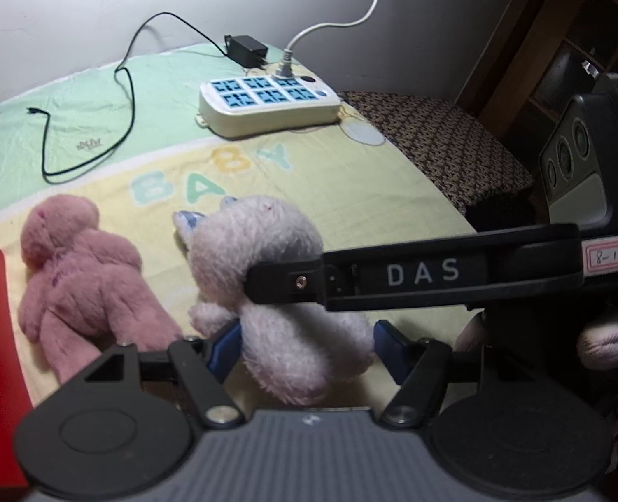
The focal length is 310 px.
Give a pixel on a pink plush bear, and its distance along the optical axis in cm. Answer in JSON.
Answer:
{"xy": [78, 274], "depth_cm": 14.3}

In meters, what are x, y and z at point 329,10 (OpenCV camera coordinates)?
(0.043, -0.539, 0.531)

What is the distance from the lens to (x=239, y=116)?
0.291m

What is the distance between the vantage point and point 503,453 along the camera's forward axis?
0.136 ft

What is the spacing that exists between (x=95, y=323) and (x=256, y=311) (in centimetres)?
10.8

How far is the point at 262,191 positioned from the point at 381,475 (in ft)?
0.844

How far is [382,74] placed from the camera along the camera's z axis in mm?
778

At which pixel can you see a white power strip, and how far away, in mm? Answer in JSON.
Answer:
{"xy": [267, 105], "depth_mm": 308}

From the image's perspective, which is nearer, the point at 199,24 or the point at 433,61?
the point at 199,24

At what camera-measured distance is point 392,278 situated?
0.081m

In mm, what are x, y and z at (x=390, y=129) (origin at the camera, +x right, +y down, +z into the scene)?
(192, -289, 671)

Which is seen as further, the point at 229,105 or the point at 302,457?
the point at 229,105

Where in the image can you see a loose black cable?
(133, 100)

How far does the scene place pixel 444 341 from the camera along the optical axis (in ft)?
0.746

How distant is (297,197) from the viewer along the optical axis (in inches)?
11.10

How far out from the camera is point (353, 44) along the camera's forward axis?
0.645m

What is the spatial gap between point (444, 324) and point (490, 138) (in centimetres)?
96.5

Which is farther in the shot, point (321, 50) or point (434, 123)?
point (434, 123)

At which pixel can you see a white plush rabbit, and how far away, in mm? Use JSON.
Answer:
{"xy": [263, 249], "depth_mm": 115}

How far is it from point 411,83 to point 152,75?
0.823m

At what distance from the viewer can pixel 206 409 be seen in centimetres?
6.1
